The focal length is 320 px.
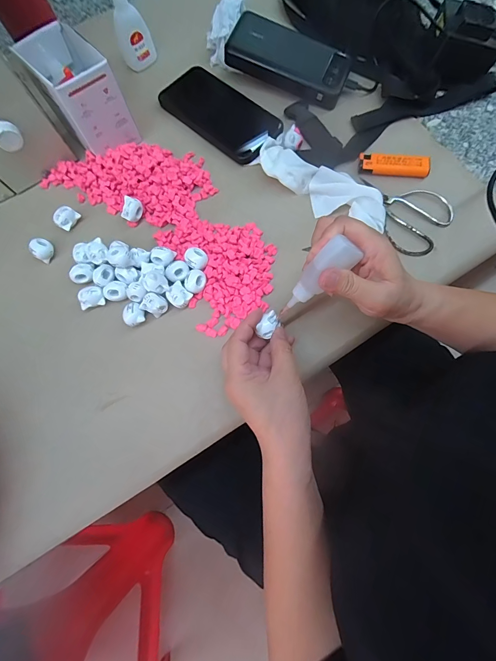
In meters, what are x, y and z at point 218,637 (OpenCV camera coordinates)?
(-0.084, 0.875, 0.941)

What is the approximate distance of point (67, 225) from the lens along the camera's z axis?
1.237ft

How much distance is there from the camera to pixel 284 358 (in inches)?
11.06

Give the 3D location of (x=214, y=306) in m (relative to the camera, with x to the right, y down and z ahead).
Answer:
(-0.035, -0.026, 0.343)

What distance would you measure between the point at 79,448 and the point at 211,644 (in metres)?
0.989

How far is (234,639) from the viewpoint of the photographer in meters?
0.945

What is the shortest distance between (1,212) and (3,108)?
0.119m

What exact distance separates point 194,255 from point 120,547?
0.806 meters

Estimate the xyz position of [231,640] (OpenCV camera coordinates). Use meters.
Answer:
(-0.045, 0.886, 0.943)

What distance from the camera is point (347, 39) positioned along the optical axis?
425 millimetres

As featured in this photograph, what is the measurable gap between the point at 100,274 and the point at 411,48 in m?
0.459

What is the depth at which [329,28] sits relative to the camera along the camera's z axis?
0.434 metres

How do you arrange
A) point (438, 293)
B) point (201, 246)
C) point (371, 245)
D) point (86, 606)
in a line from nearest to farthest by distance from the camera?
point (371, 245) < point (438, 293) < point (201, 246) < point (86, 606)

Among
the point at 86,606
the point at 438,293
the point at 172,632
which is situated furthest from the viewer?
the point at 172,632

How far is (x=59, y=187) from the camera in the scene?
40.2cm

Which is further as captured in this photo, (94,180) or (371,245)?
(94,180)

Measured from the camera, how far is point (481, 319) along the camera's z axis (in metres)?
0.301

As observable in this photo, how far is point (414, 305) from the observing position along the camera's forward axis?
0.278 m

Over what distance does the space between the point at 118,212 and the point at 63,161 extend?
9.7 centimetres

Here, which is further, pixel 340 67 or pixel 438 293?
pixel 340 67

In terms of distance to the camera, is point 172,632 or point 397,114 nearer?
point 397,114

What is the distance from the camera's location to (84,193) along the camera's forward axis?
39.6 centimetres

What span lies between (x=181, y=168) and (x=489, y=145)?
15.12 inches
